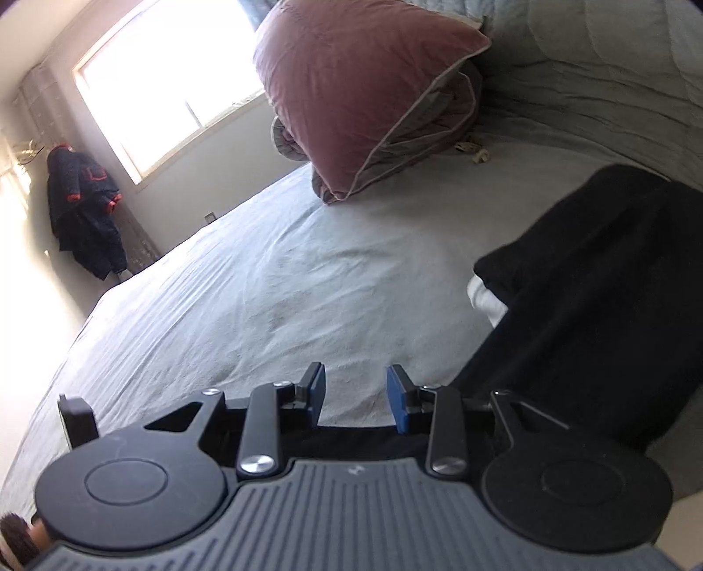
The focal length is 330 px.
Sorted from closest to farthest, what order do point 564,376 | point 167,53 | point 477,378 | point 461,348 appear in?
point 564,376
point 477,378
point 461,348
point 167,53

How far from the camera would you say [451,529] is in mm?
39

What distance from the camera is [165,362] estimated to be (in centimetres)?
53.9

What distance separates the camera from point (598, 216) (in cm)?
16.1

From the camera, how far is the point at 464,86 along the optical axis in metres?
0.576

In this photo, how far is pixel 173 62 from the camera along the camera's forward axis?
5.636 ft

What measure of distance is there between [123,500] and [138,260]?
2776 millimetres

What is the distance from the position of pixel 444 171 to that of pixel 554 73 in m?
0.289

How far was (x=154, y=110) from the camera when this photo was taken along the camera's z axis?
1880mm

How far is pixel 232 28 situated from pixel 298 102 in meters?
2.097

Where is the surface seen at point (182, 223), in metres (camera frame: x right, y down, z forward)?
(-1.363, -0.541, 2.306)

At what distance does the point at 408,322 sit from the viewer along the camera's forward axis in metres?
0.332

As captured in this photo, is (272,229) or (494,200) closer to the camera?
(494,200)

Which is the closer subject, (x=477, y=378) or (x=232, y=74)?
(x=477, y=378)

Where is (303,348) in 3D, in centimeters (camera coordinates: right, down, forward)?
(-6.0, 6.7, 38.0)

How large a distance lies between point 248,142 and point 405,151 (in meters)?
1.824

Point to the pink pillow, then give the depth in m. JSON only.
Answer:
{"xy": [360, 92], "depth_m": 0.450}

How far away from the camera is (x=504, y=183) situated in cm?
43.1
